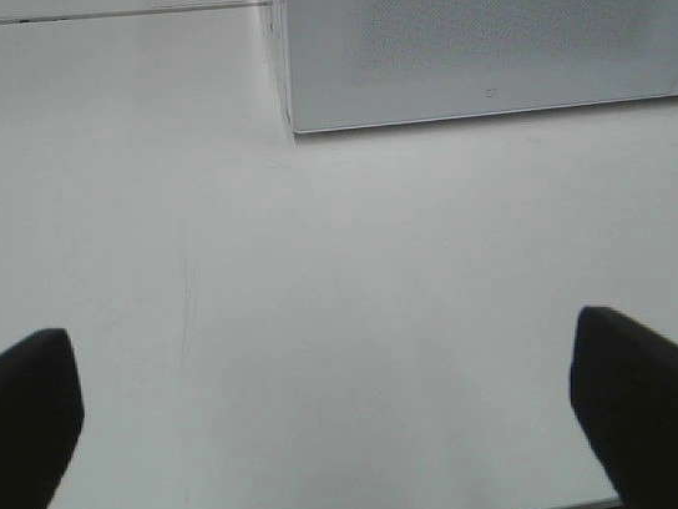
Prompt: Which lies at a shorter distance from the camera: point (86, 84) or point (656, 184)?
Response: point (656, 184)

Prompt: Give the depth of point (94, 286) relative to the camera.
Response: about 43.9 cm

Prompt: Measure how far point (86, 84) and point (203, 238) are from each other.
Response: about 23.4 cm

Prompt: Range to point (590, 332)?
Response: about 11.7 cm

